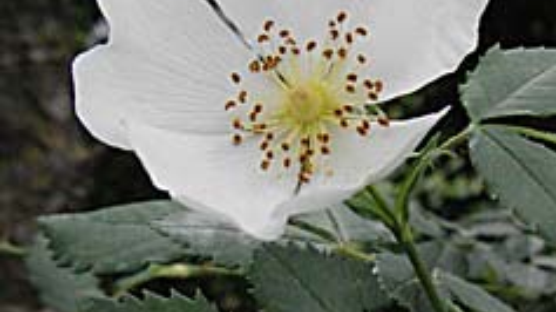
> How much is the width of the yellow flower center near (x=303, y=97)?
Approx. 19 mm
> How far into the scene is the yellow flower center near (x=303, y=97), counting from the camera?
Approx. 283 mm
